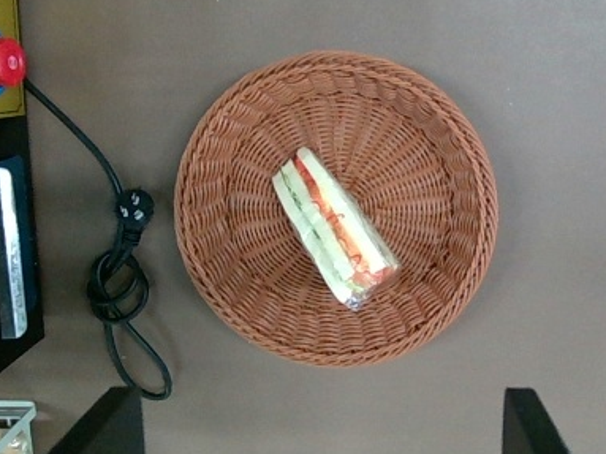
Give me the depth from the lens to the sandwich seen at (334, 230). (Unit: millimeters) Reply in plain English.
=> The z-distance from the camera to the sandwich seen at (334, 230) is 515 millimeters.
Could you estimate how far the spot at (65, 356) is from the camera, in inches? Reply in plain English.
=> From where the picture was taken, the spot at (65, 356) is about 27.0 inches away.
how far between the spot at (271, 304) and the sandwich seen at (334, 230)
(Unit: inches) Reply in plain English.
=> The estimated distance from the sandwich seen at (334, 230) to the spot at (271, 304) is 5.5 inches.
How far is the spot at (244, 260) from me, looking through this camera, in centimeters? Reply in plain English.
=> From the lens, the spot at (244, 260) is about 62.1 centimeters away.
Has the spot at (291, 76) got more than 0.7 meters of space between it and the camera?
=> no
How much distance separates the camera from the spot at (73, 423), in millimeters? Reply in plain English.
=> In this image, the depth of the spot at (73, 423) is roughly 706 millimeters.
